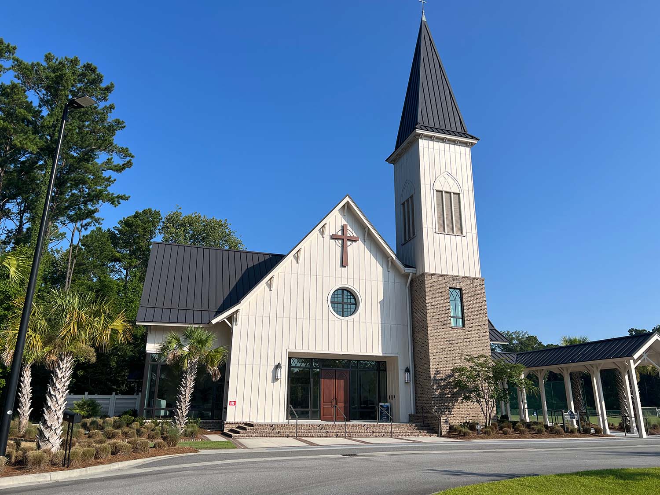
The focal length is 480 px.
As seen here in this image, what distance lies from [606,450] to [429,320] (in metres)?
8.57

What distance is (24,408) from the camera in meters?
15.9

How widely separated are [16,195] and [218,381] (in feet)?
75.6

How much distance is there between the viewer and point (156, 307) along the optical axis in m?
20.5

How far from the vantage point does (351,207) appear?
23188mm

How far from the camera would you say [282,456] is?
40.3ft

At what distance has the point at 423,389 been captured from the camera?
20953 millimetres

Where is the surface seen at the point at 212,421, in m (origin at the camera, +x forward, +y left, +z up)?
(19.91, 4.86, -7.18)

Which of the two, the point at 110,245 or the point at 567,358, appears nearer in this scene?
the point at 567,358

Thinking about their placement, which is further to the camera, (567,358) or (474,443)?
(567,358)

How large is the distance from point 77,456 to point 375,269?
15142 millimetres

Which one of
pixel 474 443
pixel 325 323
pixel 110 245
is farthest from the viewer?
pixel 110 245

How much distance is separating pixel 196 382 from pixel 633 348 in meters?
18.7

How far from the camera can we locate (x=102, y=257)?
41.4 m

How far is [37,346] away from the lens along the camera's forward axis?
1262 centimetres

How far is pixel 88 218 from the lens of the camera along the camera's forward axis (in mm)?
37156

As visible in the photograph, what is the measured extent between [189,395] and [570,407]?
17.8 metres

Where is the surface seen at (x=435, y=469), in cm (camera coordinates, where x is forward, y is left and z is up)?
(1017, -223, -469)

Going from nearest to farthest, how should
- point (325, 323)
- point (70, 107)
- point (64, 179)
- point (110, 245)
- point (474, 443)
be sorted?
point (70, 107)
point (474, 443)
point (325, 323)
point (64, 179)
point (110, 245)

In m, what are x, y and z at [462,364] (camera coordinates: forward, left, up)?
(21.14, -5.80, -5.14)

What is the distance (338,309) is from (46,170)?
24.6 metres

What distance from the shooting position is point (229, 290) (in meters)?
22.7

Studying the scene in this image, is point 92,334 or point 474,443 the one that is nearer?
point 92,334
